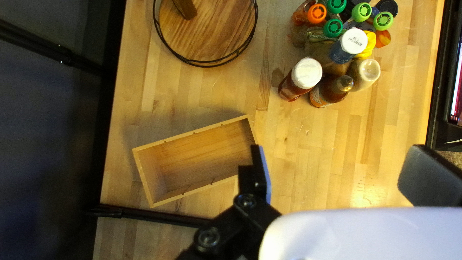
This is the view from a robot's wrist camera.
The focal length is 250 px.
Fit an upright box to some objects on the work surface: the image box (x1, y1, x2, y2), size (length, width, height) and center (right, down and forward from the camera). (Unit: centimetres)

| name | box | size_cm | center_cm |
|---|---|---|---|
| clear bottle | [278, 57, 322, 102] | [6.9, 5.0, 14.9] | [13.7, -9.8, 54.2] |

